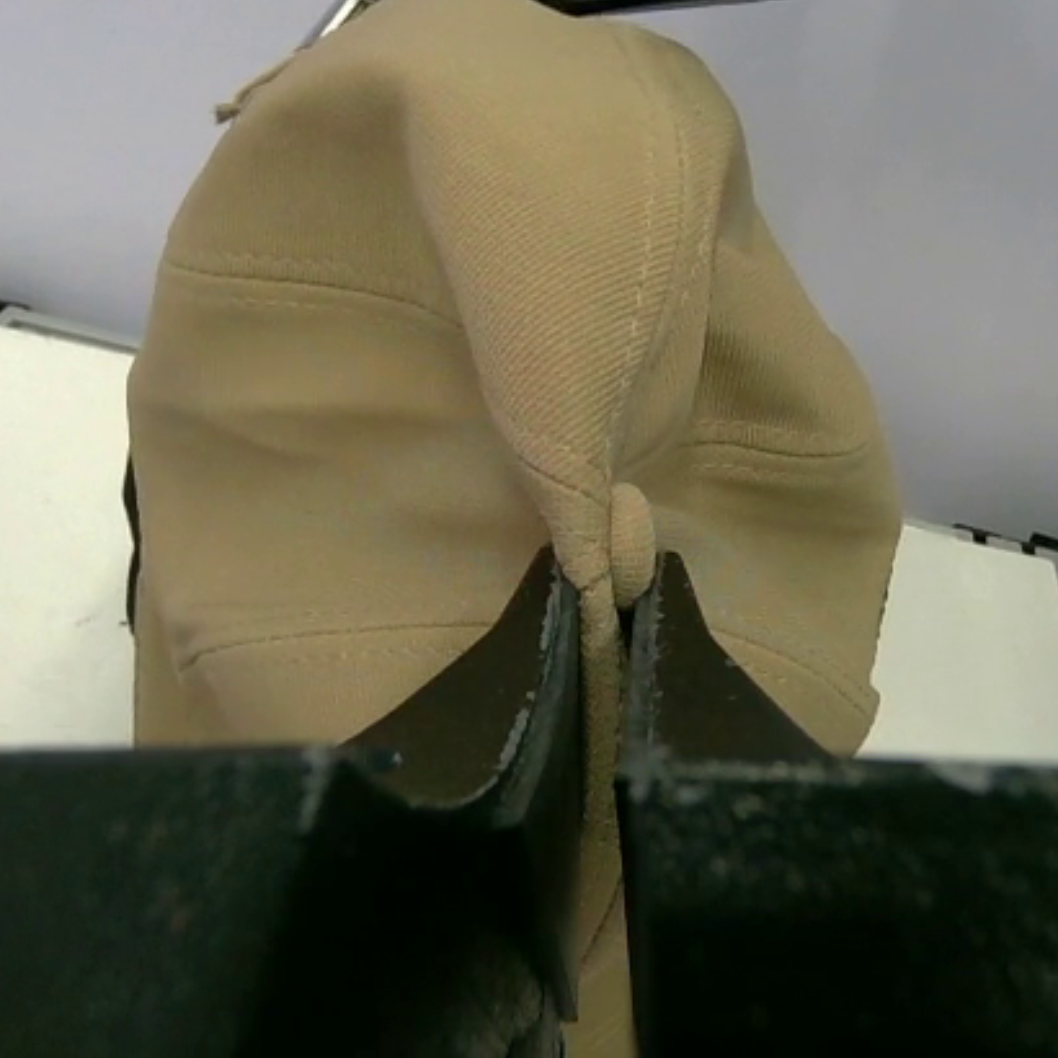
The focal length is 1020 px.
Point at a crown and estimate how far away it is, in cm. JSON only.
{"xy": [481, 336], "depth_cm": 13.7}
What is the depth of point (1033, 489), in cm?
62.4
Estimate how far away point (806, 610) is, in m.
0.177
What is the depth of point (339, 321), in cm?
15.7
